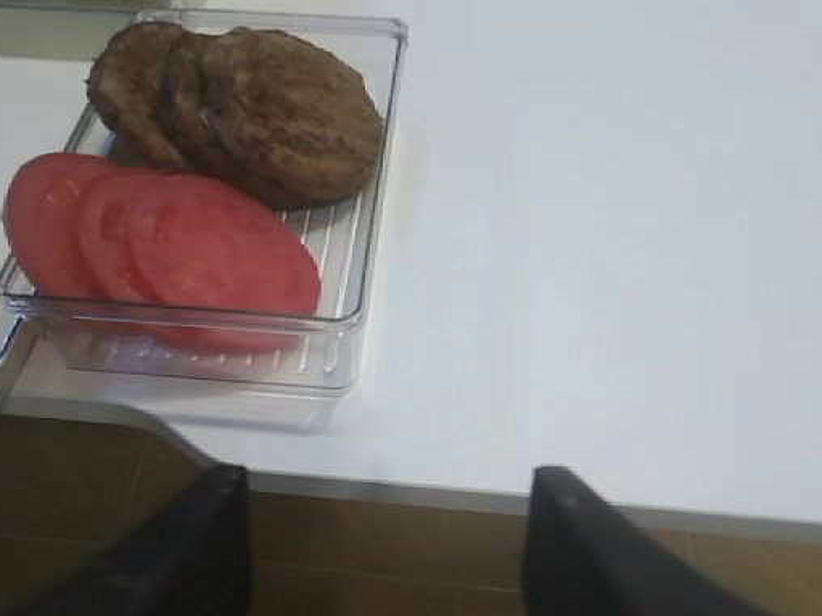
> Which is the more faraway one, the red tomato disc at column 45, row 185 or the brown patty at column 296, row 116?
The brown patty is the farther one.
> The brown patty at column 296, row 116 — how wide is it in reality? Roughly is fine.
Looks like 9 cm.
